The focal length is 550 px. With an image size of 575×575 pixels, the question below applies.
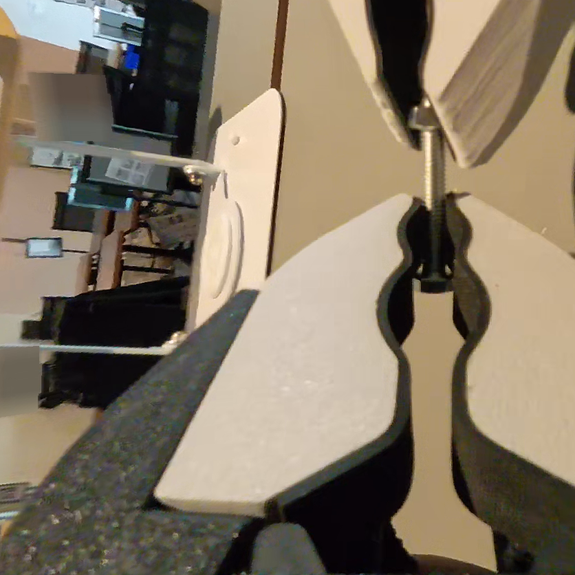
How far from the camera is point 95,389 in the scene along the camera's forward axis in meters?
2.743

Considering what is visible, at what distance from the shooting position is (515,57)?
0.084m

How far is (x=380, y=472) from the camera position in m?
0.071

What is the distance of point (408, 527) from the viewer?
207 mm

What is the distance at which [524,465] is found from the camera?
6.4cm

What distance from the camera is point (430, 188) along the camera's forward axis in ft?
0.374

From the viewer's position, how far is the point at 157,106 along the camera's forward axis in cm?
261.6

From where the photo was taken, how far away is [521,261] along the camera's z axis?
96 mm

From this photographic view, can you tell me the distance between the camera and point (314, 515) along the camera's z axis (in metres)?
0.069
